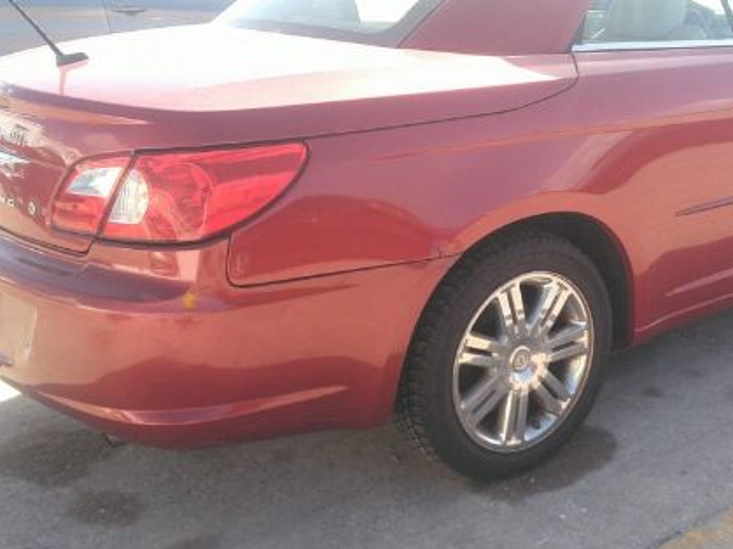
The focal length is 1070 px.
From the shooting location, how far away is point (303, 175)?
2.50 metres

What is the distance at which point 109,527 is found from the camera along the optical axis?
3003mm

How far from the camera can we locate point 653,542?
9.04 ft

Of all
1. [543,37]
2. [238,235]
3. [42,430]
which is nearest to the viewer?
[238,235]

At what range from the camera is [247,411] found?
8.58 ft

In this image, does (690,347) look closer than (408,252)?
No

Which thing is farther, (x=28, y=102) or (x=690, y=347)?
(x=690, y=347)

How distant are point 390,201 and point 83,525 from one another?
127 cm

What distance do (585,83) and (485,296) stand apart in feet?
2.21

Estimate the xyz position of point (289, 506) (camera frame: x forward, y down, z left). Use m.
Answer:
(3.06, 0.66, 0.21)

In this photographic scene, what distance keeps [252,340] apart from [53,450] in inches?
47.5

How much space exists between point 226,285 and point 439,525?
0.94m

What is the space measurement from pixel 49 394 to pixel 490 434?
1185mm

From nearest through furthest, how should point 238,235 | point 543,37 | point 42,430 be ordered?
1. point 238,235
2. point 543,37
3. point 42,430

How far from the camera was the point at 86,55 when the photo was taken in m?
3.08

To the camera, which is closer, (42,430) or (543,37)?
(543,37)

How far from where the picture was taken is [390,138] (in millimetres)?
2602

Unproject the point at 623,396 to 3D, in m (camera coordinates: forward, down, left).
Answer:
(3.59, 0.41, -0.88)

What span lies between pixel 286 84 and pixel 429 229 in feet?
1.63

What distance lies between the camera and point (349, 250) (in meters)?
2.58

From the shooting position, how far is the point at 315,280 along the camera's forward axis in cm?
256

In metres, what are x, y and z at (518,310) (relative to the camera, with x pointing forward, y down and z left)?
(2.95, 0.10, -0.42)

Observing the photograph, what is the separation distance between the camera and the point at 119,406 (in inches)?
102
